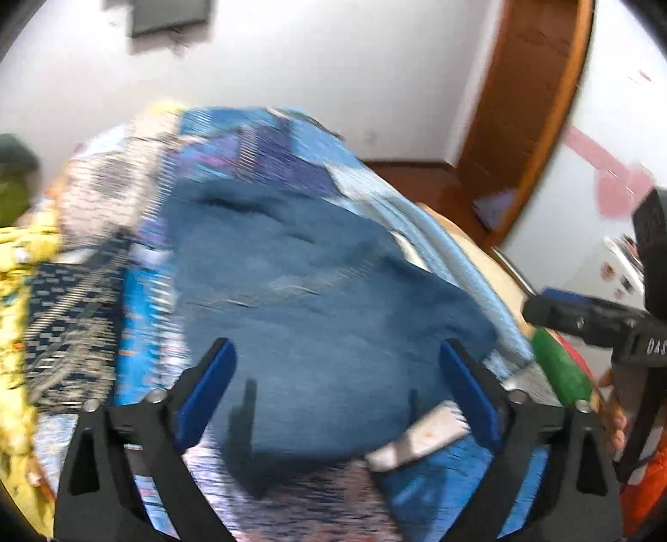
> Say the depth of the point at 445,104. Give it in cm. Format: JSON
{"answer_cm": 159.3}
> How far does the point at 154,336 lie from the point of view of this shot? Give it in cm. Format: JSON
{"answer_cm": 21.0}
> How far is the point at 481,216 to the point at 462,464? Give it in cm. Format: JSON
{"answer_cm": 163.6}
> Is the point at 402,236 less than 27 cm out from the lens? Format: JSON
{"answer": false}
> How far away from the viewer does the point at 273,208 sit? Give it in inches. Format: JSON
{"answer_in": 10.2}
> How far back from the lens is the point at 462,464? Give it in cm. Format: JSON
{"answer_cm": 15.6}
